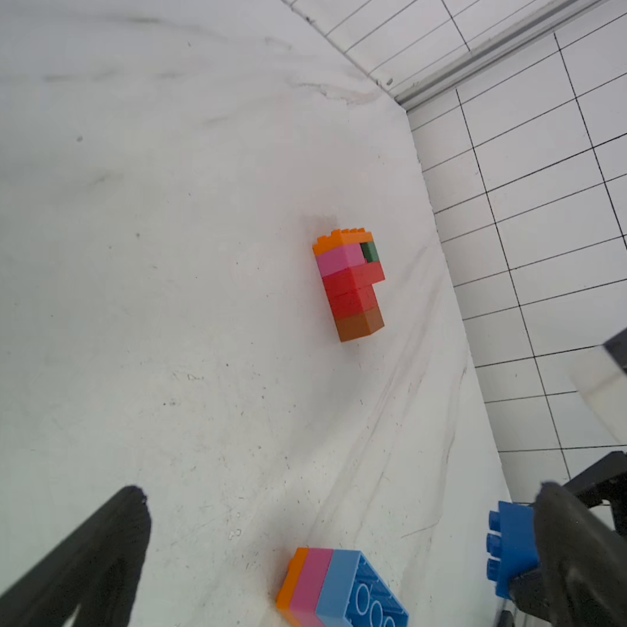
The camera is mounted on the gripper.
> Alignment to the small blue lego brick at (509, 545), two components please: lateral and vertical.
right 9.3 cm, down 12.4 cm
> Estimate the distance from the camera to the small blue lego brick at (509, 545).
20.8 cm
